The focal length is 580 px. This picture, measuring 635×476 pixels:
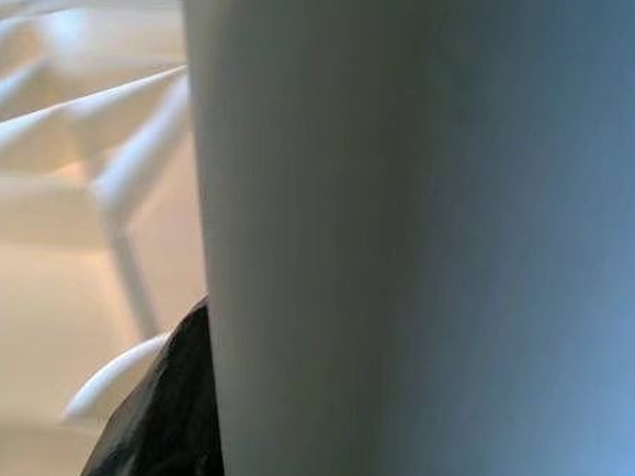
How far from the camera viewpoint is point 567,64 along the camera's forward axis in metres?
0.044

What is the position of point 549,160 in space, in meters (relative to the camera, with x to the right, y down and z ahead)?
(0.019, -0.006, 0.047)

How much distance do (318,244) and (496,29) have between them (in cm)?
2.4

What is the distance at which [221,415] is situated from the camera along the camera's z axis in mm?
63

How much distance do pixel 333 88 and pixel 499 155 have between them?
0.049ft

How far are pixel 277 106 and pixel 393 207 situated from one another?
0.014 metres

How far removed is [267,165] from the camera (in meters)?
0.052

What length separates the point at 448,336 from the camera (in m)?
0.054

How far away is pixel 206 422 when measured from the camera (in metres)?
0.063

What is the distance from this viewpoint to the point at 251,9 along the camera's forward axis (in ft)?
0.163

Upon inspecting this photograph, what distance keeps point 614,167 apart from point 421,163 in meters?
0.016

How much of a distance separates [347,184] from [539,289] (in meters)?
0.020

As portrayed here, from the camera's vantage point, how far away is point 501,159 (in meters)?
0.047

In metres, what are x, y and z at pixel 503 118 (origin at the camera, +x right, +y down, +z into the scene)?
(0.015, -0.010, 0.046)

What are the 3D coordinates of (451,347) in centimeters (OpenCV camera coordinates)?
(1.3, 1.1, 5.5)

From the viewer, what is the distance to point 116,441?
0.063m

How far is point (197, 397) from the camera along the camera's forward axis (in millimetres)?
65
